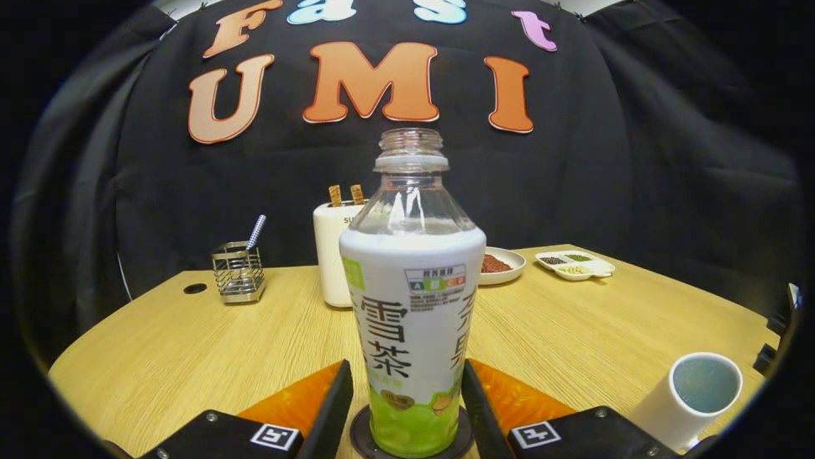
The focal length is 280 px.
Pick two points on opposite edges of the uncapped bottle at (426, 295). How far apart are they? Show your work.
Actual size ≈ 4.8 cm
Endpoints: (348, 284), (473, 302)
Size in pixels = sqrt((473 - 348)^2 + (302 - 284)^2) = 126 px
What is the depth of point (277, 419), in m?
0.08
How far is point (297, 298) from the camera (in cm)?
42.3
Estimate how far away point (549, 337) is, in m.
0.28
